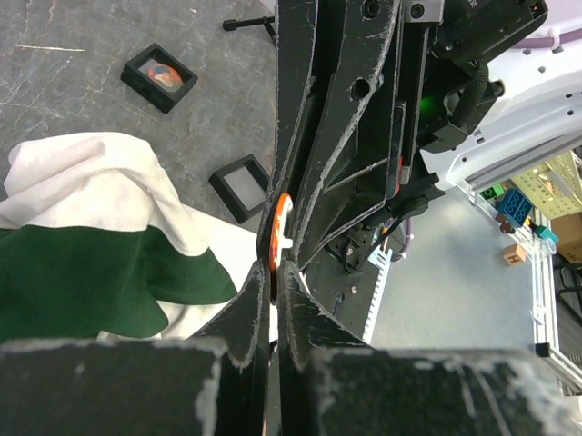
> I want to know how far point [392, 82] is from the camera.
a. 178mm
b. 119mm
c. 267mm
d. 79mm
a
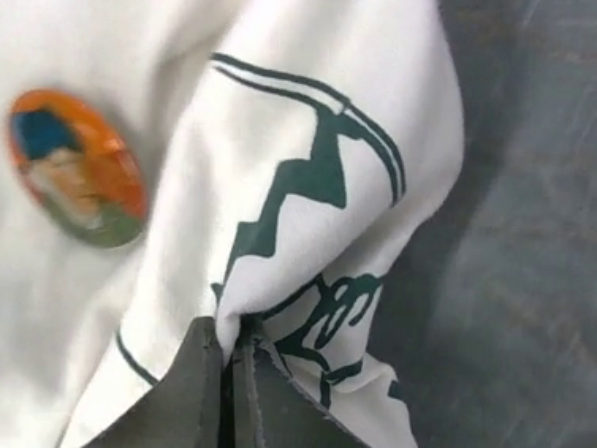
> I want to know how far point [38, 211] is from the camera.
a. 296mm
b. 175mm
b
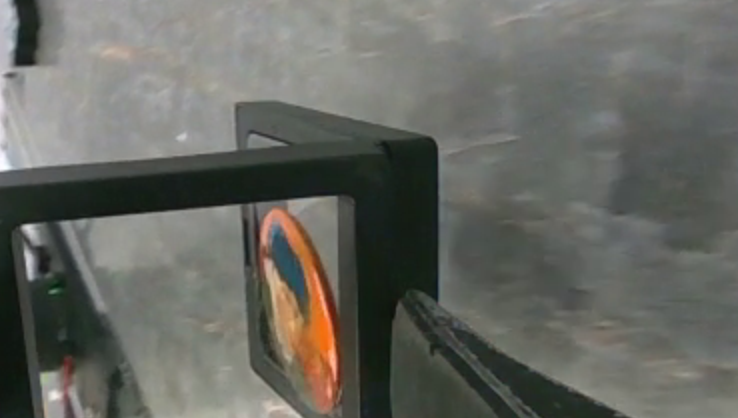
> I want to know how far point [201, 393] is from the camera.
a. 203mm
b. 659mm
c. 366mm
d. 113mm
c
